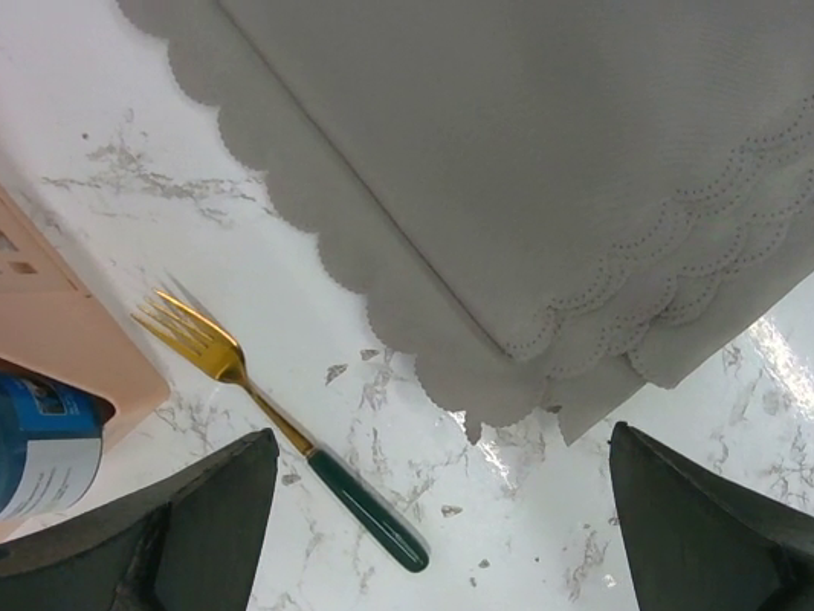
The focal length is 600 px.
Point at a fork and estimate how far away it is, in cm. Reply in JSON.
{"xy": [188, 332], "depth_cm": 30.2}
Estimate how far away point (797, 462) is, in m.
0.28
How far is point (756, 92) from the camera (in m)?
0.25
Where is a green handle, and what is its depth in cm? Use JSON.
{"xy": [382, 520], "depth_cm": 30.3}
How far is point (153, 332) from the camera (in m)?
0.30
